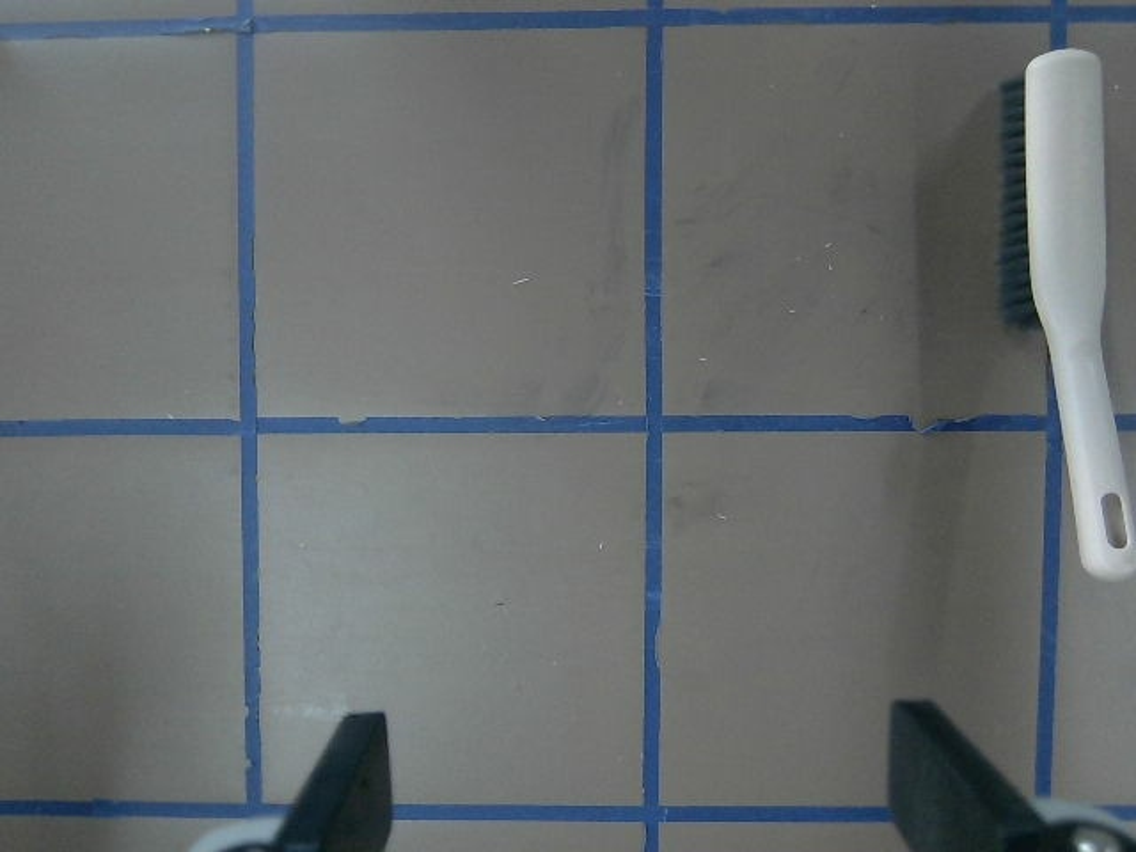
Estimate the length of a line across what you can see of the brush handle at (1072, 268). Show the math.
Actual size ≈ 27.2 cm
Edges: (1056, 52), (1095, 576)
Size in pixels = √((1095 − 1056)² + (576 − 52)²) = 525 px
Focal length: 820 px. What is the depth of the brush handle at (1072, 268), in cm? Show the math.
Distance from the camera = focal length × actual size / size in pixels = 820 × 27.2 / 525 = 42.5 cm
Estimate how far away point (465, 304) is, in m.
0.493
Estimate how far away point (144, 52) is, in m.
0.489
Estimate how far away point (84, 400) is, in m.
0.500
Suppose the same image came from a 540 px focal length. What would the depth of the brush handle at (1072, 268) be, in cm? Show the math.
Distance from the camera = focal length × actual size / size in pixels = 540 × 27.2 / 525 = 28.0 cm
